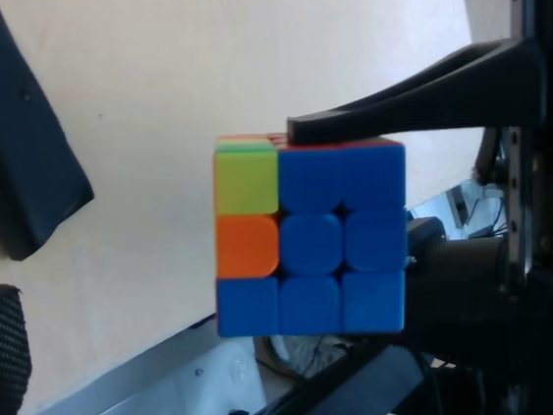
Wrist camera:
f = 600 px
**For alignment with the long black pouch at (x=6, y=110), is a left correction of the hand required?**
yes

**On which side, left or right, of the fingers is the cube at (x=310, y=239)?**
right

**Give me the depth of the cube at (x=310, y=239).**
15.4 centimetres

